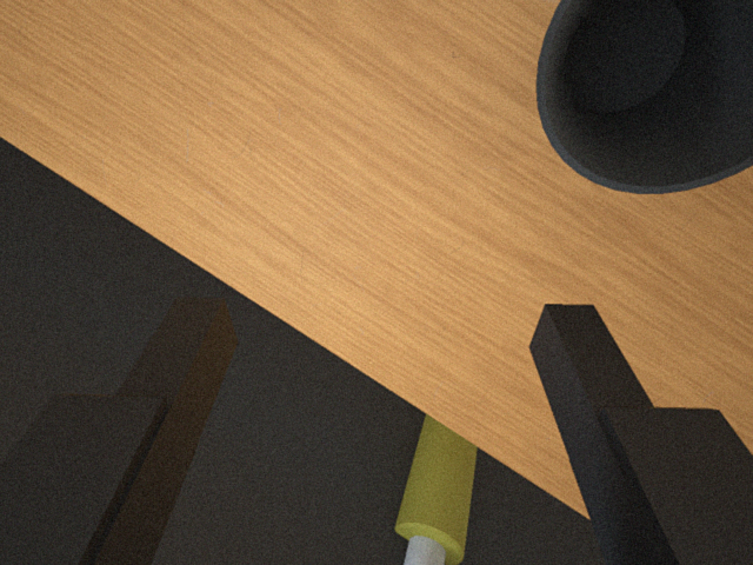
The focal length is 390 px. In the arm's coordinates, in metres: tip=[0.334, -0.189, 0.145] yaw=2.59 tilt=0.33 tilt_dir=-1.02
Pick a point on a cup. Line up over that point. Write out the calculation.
Cup: at (650, 91)
Where the gripper would land: (464, 165)
Error right in the image ≈ 0.094 m
Error up in the image ≈ 0.049 m
Image right, in the arm's axes = (cos(yaw), sin(yaw)) = (cos(2.59), sin(2.59)) = (-0.852, 0.524)
Image up, in the arm's axes = (-sin(yaw), cos(yaw)) = (-0.524, -0.852)
Move = error right × image right + error up × image up = 0.094 × (-0.852, 0.524) + 0.049 × (-0.524, -0.852) = (-0.106, 0.008) m
New position = tip + move = (0.334, -0.189) + (-0.106, 0.008) = (0.228, -0.181) m
Distance to move = √((-0.106)² + 0.008²) = 0.106 m
Lined up before moving (within 0.02 m)? 0.106 ≥ 0.02, so no
